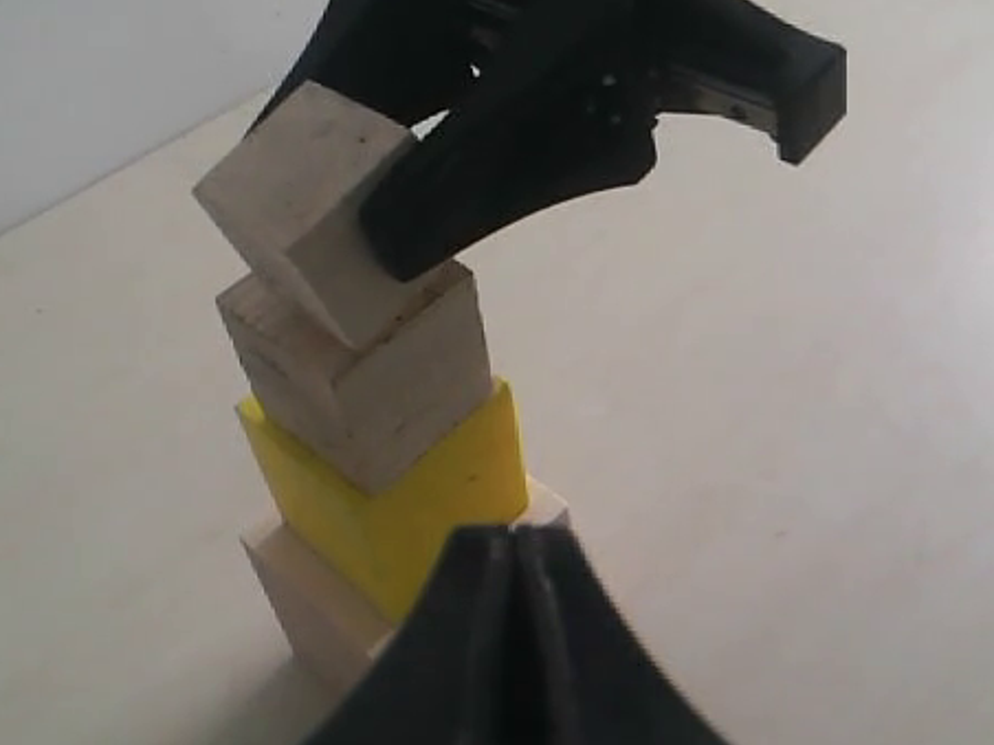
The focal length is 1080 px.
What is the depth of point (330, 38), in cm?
27.8
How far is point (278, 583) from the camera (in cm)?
36.8
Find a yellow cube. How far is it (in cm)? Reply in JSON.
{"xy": [379, 537], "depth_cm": 30.7}
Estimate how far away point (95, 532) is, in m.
0.482
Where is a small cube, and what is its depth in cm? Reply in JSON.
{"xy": [282, 196], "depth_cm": 25.0}
